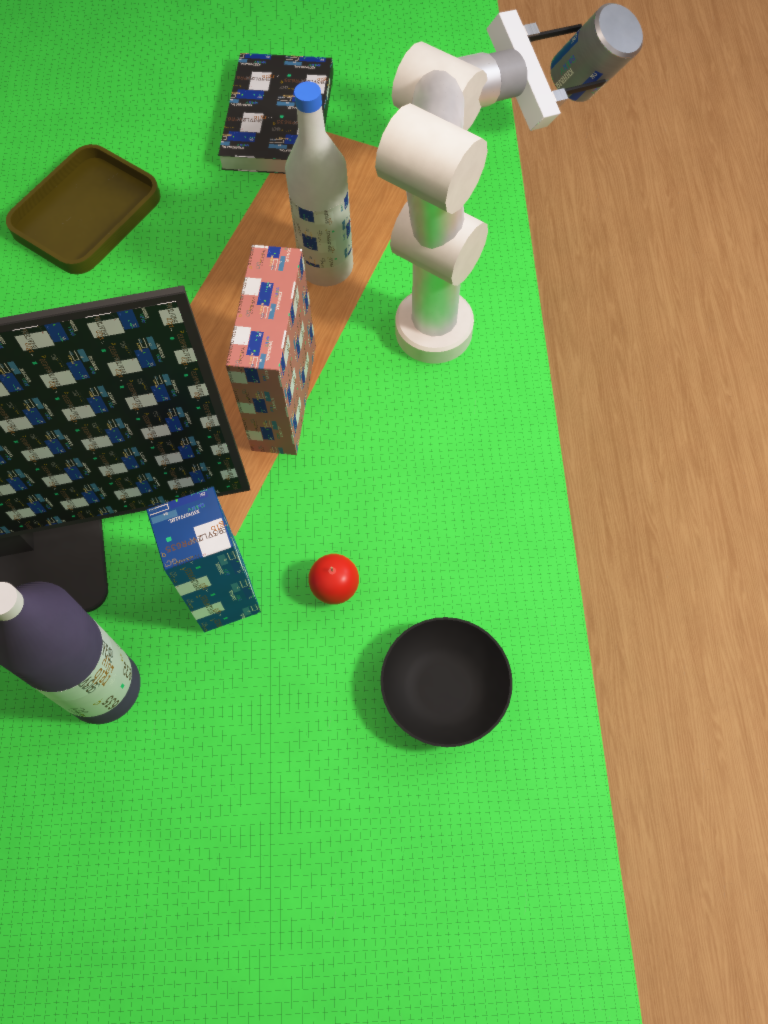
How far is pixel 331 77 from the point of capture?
1477mm

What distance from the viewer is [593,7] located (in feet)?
8.874

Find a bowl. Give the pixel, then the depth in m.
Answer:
[446, 682], 1.093 m

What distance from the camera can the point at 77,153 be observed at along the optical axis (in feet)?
4.619

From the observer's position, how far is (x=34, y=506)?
3.422 feet

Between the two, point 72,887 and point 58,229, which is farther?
point 58,229

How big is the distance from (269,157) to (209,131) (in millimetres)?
132

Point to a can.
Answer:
[597, 50]

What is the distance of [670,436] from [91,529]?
1405 mm

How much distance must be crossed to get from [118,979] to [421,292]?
84.0 cm

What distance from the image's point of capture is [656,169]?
245.7 cm

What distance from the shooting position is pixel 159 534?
951 millimetres

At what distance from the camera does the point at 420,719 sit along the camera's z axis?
1.071 m

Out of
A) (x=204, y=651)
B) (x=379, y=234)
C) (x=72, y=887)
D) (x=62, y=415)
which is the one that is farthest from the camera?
(x=379, y=234)

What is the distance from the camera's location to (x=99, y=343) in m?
0.811

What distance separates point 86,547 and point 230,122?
0.688 m

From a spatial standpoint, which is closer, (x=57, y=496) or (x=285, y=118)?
(x=57, y=496)

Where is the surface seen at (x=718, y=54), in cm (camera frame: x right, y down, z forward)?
(92.1, -125.9, 262.1)

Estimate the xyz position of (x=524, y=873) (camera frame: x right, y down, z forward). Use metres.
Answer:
(0.149, 0.384, 1.012)
